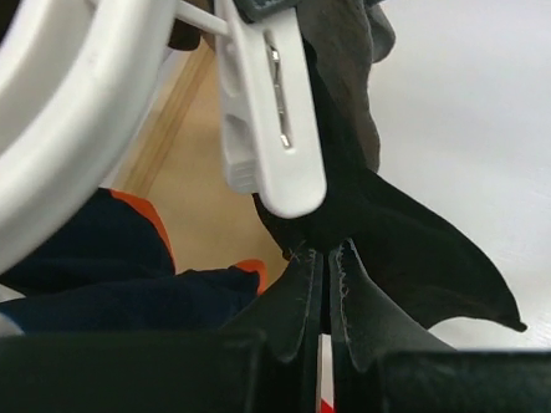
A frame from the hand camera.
Query: Where in the image do you see the white clip, and how far from the camera (in cm)?
Result: <274, 126>, 10.4 centimetres
Query: Determine whether the spot at <439, 331> is located at a distance greater than 30 centimetres from the camera. (Y/N)
Result: Y
Query: How far away from the viewer does the spot at <534, 365> sit (cm)?
Result: 3.2 centimetres
